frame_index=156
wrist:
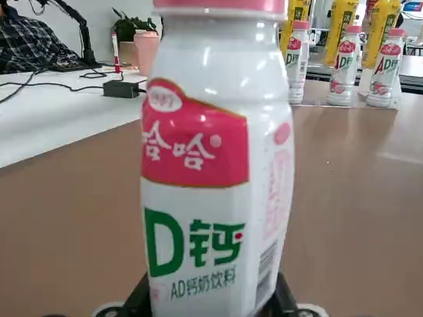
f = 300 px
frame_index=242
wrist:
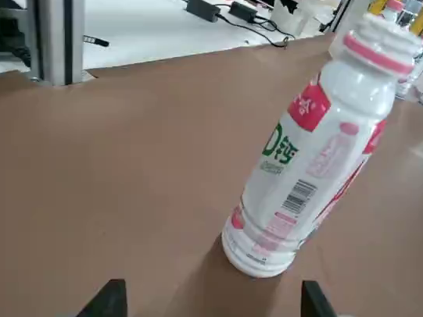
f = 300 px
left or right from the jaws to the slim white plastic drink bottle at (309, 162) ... right
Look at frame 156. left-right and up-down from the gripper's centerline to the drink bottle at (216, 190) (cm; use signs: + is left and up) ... (-0.5, 5.9)
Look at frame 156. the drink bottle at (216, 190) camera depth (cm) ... 8.1
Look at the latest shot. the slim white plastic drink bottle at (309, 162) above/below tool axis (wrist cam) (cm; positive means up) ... 6.1
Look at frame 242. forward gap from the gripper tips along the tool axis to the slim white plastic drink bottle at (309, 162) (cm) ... 3.5
